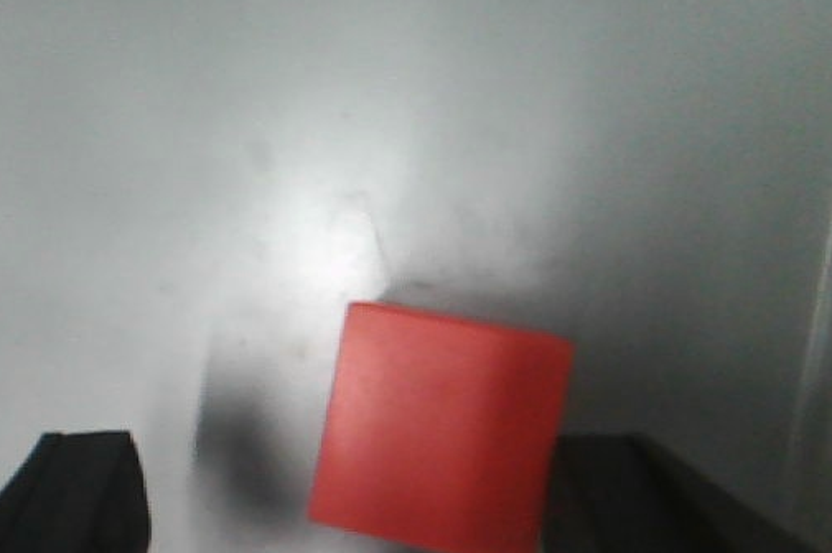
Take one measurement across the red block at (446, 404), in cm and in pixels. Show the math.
True span: about 3.5 cm
Edge pixels: (419, 547), (463, 319)
Span in pixels = sqrt((463 - 419)^2 + (547 - 319)^2) = 232 px
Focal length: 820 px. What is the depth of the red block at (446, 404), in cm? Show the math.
Distance = focal length * true span / span in pixels = 820 * 3.5 / 232 = 12.4 cm
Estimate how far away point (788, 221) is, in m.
0.154
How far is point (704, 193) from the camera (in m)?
0.159
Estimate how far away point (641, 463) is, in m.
0.104
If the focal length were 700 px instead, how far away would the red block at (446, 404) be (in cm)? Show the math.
Distance = focal length * true span / span in pixels = 700 * 3.5 / 232 = 10.6 cm
